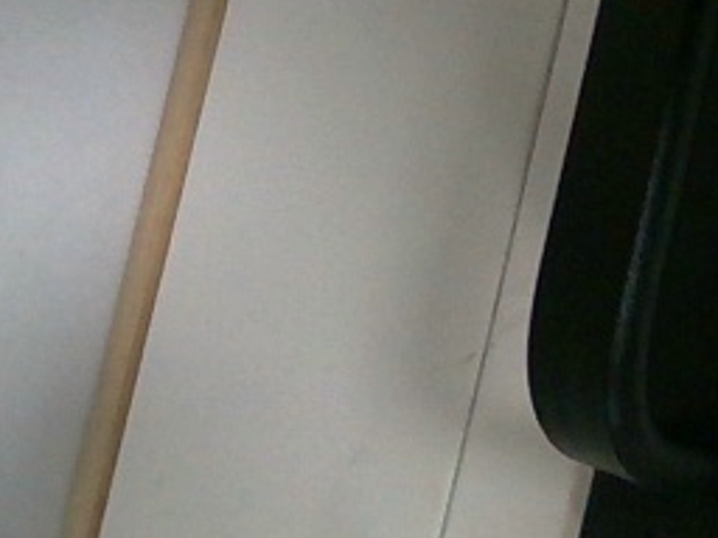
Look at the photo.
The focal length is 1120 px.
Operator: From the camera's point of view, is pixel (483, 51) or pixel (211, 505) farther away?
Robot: Pixel (211, 505)
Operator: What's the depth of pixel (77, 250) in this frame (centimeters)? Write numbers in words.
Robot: Twenty-seven centimetres
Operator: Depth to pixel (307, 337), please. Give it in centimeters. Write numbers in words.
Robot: Twenty-two centimetres
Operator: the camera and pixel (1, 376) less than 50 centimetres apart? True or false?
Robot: True
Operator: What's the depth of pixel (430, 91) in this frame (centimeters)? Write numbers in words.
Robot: Twenty centimetres
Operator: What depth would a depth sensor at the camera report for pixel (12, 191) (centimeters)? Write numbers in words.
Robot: Twenty-five centimetres
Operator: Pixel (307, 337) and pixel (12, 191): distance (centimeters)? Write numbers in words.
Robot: Eight centimetres
